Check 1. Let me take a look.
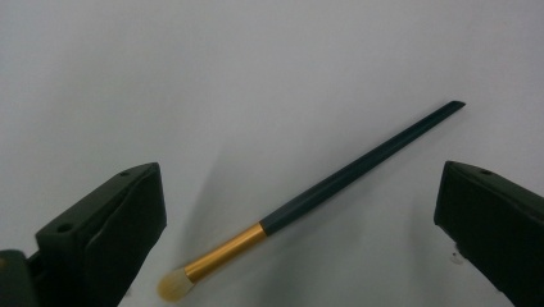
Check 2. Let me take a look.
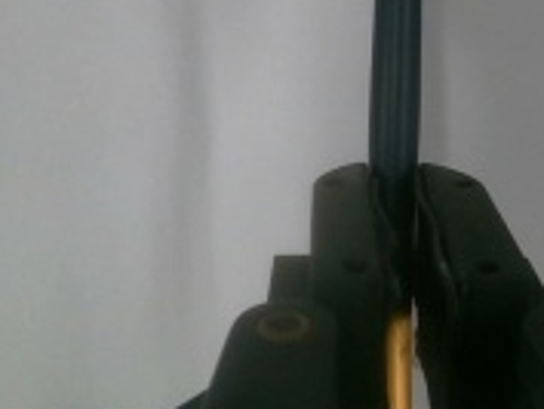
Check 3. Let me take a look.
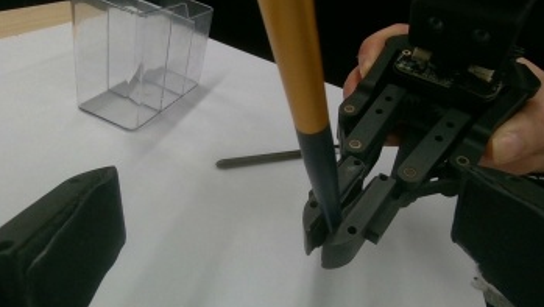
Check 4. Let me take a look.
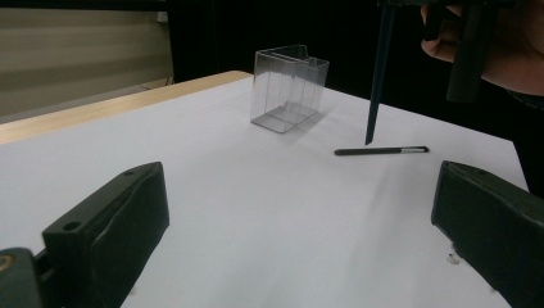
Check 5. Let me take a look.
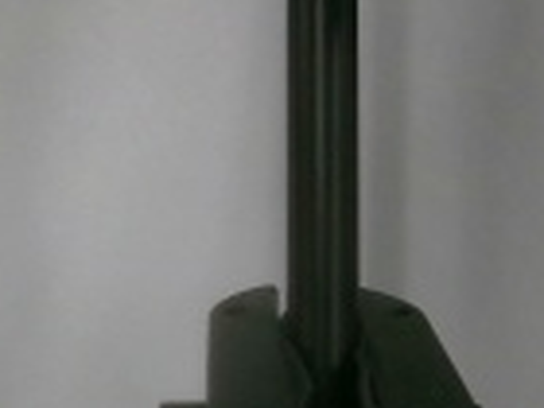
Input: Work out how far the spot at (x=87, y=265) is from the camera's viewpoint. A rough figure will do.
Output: 17 centimeters.
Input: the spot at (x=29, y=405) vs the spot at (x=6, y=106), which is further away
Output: The spot at (x=6, y=106).
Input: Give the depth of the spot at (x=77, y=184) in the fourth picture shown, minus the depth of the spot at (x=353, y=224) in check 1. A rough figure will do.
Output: 13 centimeters.
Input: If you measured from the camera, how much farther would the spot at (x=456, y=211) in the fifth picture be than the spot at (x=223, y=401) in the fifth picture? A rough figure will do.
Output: 11 centimeters.
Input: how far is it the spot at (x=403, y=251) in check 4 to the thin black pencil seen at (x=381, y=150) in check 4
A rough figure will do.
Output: 17 centimeters.
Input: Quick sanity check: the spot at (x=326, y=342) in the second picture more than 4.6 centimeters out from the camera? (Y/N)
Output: Y.
